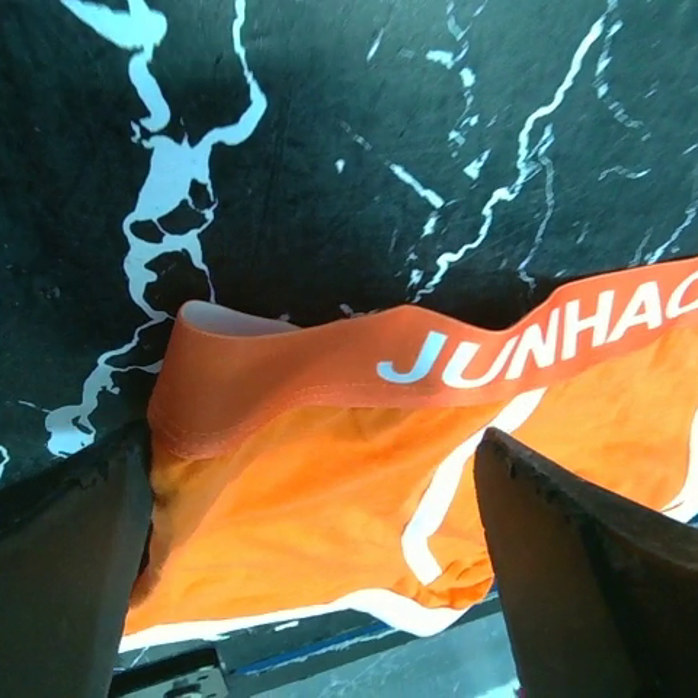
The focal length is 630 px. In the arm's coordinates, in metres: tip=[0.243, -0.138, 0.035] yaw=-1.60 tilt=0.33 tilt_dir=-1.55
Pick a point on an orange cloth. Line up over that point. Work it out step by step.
Orange cloth: pixel (329, 495)
Going straight down, the gripper lands at: (304, 407)
Offset right in the picture ~ 0.006 m
Offset up in the picture ~ -0.044 m
Picture right, in the arm's axes = (cos(yaw), sin(yaw)) = (cos(-1.60), sin(-1.60)) = (-0.029, -1.000)
Picture up, in the arm's axes = (-sin(yaw), cos(yaw)) = (1.000, -0.029)
Move = offset right * picture right + offset up * picture up = 0.006 * (-0.029, -1.000) + (-0.044) * (1.000, -0.029) = (-0.044, -0.005) m
New position = tip + move = (0.243, -0.138) + (-0.044, -0.005) = (0.199, -0.143) m
Length of the move = sqrt((-0.044)**2 + (-0.005)**2) = 0.044 m
Lined up before the move (within 0.02 m)? 0.044 >= 0.02, so no
